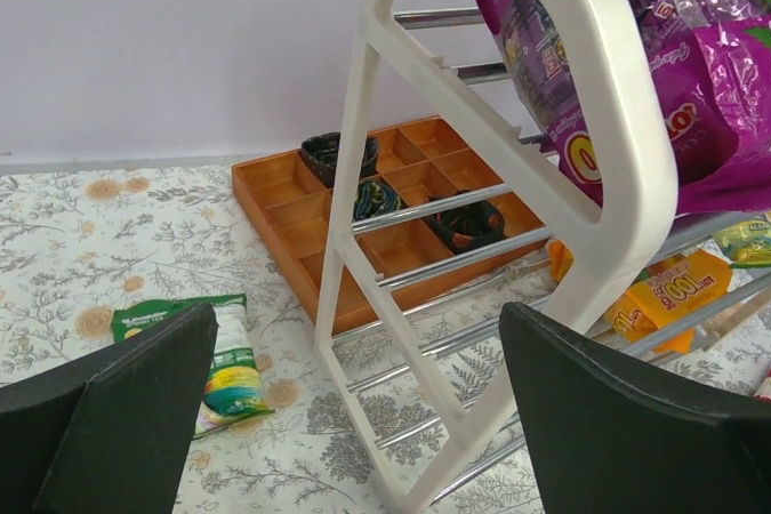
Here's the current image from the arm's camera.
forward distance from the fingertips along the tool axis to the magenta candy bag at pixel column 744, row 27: 6.1 cm
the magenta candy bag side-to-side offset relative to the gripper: right: 11.4 cm
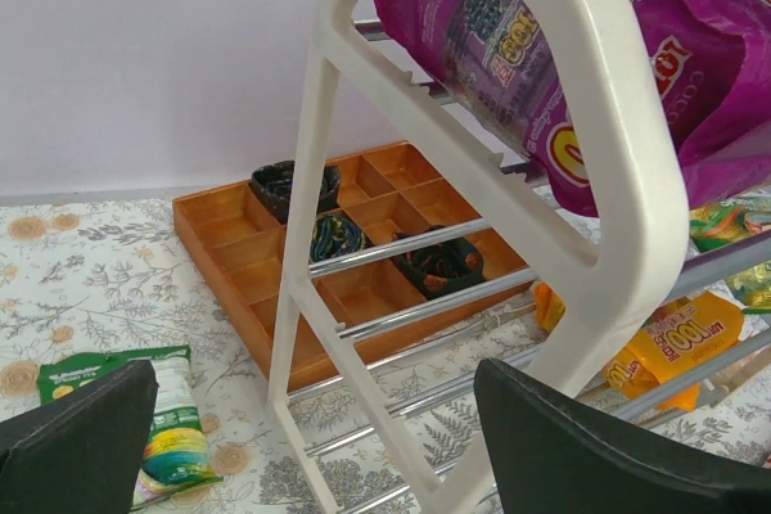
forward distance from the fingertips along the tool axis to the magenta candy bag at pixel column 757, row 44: 4.6 cm
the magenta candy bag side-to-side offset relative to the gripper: right: 10.3 cm
